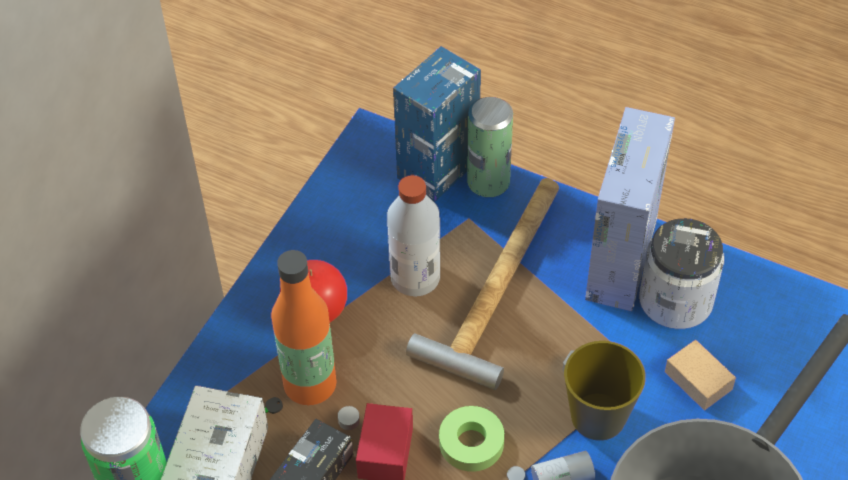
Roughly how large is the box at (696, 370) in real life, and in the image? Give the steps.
True span ≈ 6.8 cm
Edges: (678, 353), (722, 396)
Span in the image = √((722 − 678)² + (396 − 353)²) = 62 px
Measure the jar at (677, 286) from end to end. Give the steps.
True span ≈ 13.0 cm
Edges: (667, 326), (694, 219)
Span in the image = √((694 − 667)² + (326 − 219)²) = 110 px
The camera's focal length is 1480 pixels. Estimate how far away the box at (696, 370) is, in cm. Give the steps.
Depth = focal length × true span ÷ span in the image = 1480 × 6.8 ÷ 62 = 162.3 cm
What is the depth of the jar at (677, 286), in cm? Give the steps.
Depth = focal length × true span ÷ span in the image = 1480 × 13.0 ÷ 110 = 174.9 cm
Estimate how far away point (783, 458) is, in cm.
148.0
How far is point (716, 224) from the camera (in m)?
2.637
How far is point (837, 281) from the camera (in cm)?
255.8
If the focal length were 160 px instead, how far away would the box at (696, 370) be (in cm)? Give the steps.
Depth = focal length × true span ÷ span in the image = 160 × 6.8 ÷ 62 = 17.5 cm
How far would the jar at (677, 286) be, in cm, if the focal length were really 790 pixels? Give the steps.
Depth = focal length × true span ÷ span in the image = 790 × 13.0 ÷ 110 = 93.4 cm
